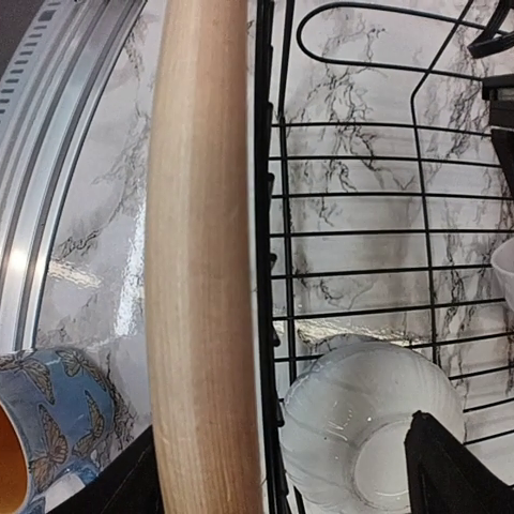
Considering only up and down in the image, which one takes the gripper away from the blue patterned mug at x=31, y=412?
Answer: up
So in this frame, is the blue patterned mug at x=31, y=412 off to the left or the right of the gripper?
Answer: left
